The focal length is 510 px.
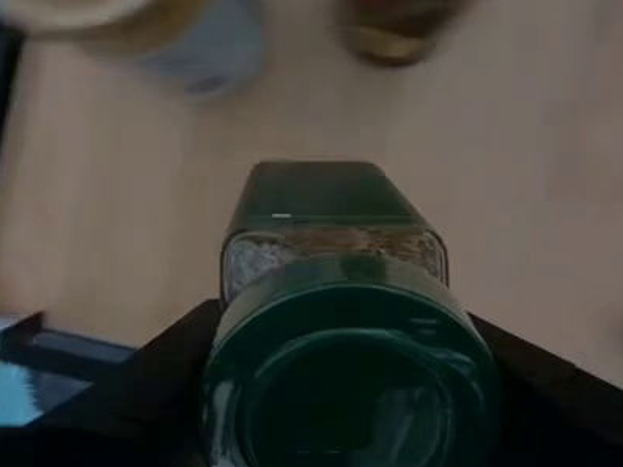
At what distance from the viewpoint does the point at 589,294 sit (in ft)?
1.184

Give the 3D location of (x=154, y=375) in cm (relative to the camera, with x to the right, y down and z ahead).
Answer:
(-2.2, 2.0, 7.0)

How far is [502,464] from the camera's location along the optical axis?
0.078 meters

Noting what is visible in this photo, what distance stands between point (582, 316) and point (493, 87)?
0.562 feet

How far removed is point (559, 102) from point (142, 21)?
1.032 ft

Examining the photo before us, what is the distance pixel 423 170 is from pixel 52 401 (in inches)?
12.56

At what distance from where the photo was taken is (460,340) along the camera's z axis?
7.4 cm

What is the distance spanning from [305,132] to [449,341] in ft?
0.964

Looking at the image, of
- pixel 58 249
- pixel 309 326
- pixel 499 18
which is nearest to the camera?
pixel 309 326

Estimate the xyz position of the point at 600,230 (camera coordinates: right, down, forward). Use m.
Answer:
(0.197, -0.002, 0.356)

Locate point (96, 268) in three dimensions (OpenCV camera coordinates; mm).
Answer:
(-160, 26, 371)

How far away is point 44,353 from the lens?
366 millimetres

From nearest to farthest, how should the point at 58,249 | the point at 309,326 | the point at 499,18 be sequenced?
1. the point at 309,326
2. the point at 499,18
3. the point at 58,249

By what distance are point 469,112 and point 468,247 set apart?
0.092m

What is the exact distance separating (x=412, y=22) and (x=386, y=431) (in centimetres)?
12.1

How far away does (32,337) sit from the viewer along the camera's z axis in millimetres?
371

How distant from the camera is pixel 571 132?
0.349 metres

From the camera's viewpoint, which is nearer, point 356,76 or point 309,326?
point 309,326

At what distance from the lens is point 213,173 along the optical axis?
1.181ft

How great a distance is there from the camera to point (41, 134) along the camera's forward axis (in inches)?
14.19

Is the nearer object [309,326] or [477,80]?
[309,326]

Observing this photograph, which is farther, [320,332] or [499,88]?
[499,88]

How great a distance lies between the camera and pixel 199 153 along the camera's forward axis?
35.8 cm
